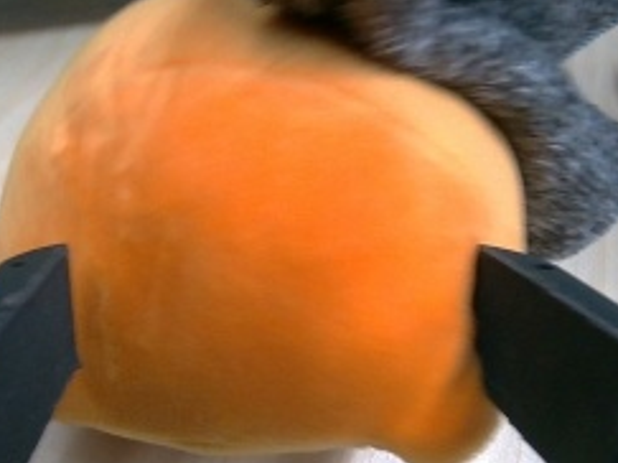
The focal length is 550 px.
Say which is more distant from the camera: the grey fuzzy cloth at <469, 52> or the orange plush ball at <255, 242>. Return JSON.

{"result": "grey fuzzy cloth"}

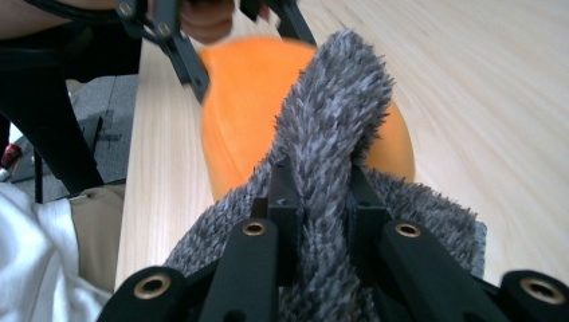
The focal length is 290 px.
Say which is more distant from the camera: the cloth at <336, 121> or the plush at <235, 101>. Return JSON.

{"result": "plush"}

